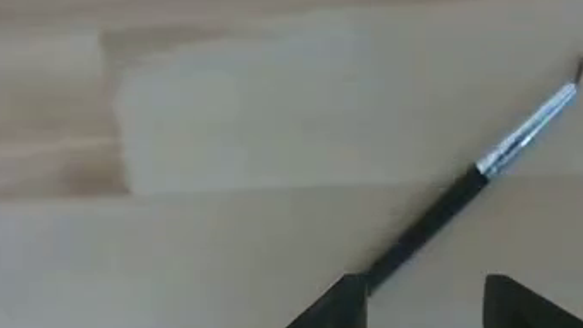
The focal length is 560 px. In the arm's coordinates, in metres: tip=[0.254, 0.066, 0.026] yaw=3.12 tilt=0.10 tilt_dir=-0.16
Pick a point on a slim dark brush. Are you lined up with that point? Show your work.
Slim dark brush: pixel (482, 178)
Spot straight below the gripper: (427, 217)
Offset right in the image ≈ 0.014 m
Offset up in the image ≈ 0.010 m
Image right, in the arm's axes = (cos(yaw), sin(yaw)) = (cos(3.12), sin(3.12)) = (-1.000, 0.022)
Image up, in the arm's axes = (-sin(yaw), cos(yaw)) = (-0.022, -1.000)
Move = offset right × image right + offset up × image up = 0.014 × (-1.000, 0.022) + 0.010 × (-0.022, -1.000) = (-0.014, -0.010) m
Target = tip + move = (0.254, 0.066) + (-0.014, -0.010) = (0.240, 0.056) m
Length of the move = √((-0.014)² + (-0.010)²) = 0.017 m
Lined up (within 0.02 m)? 0.017 < 0.02, so yes
